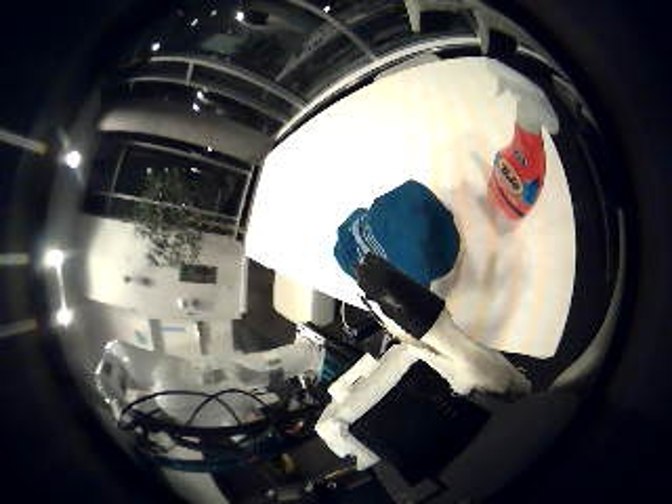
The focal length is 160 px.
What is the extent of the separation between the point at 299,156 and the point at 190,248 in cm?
201.0

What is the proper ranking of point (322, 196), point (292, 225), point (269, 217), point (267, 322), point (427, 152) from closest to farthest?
point (427, 152), point (322, 196), point (292, 225), point (269, 217), point (267, 322)

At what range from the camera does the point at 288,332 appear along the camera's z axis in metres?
1.85

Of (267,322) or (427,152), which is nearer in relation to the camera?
(427,152)

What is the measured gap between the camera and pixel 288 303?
127.3cm

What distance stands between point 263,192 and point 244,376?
1.28 m

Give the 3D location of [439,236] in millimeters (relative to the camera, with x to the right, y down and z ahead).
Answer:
(222, -26, 298)

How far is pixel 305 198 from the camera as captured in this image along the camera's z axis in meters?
0.73

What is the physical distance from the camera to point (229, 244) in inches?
116.06

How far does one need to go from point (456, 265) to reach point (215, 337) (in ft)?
13.64

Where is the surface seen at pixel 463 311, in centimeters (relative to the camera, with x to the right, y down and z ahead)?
(27.0, 13.3, 26.2)

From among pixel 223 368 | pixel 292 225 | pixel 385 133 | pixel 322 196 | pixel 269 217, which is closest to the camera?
pixel 223 368

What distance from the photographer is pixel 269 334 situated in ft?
7.11

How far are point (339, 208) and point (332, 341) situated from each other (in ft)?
1.42

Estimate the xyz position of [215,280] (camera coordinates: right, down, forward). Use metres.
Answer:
(-2.366, 0.633, 2.675)

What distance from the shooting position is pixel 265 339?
225.4 centimetres

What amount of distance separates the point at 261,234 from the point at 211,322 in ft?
10.09

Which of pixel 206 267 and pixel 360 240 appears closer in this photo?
pixel 360 240

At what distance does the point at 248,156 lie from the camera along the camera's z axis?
2289mm

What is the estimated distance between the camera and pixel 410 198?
0.990ft

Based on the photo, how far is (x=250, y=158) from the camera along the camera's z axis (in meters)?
2.33

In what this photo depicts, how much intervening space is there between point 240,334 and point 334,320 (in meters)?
3.17

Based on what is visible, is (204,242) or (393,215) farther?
(204,242)
